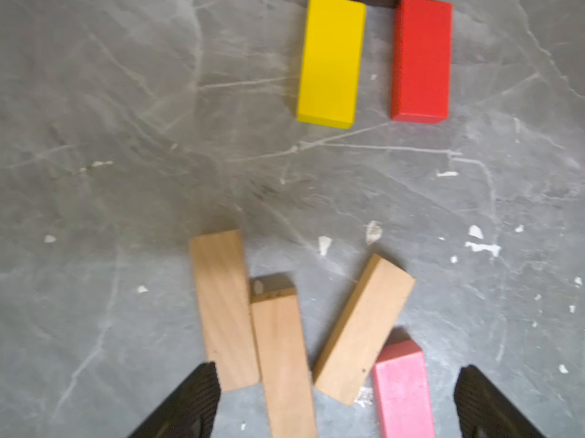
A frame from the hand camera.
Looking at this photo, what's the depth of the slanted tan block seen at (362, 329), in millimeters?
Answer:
170 millimeters or so.
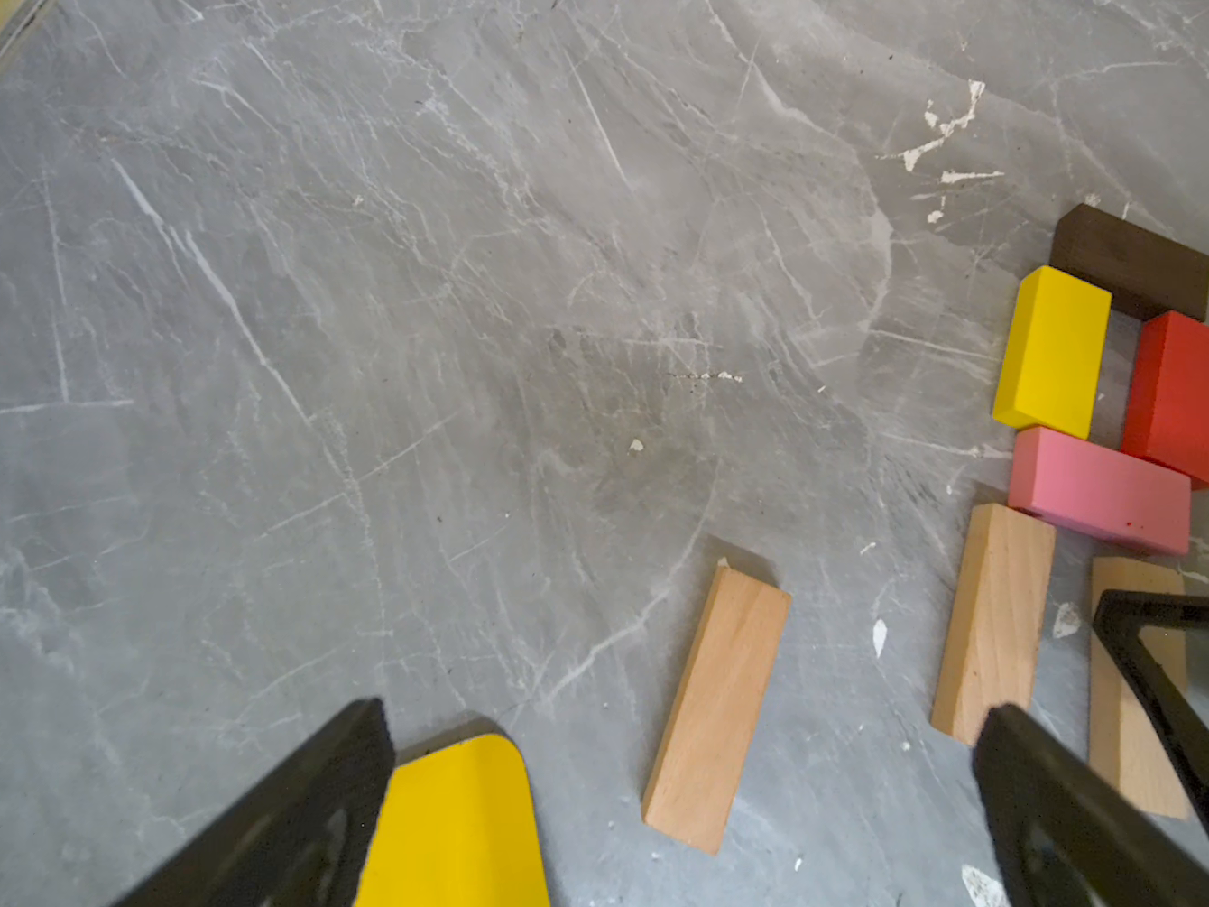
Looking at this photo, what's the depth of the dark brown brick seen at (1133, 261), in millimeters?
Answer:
248 millimeters or so.
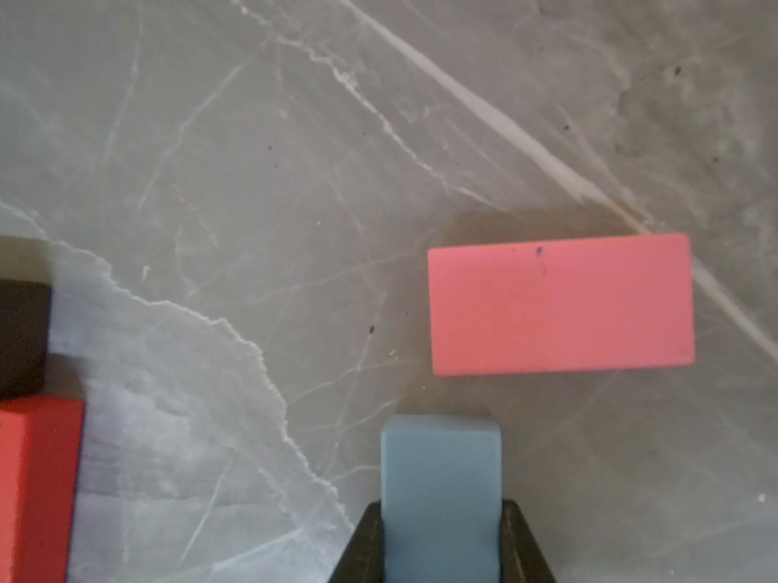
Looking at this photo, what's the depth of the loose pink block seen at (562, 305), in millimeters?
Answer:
82 millimeters or so.
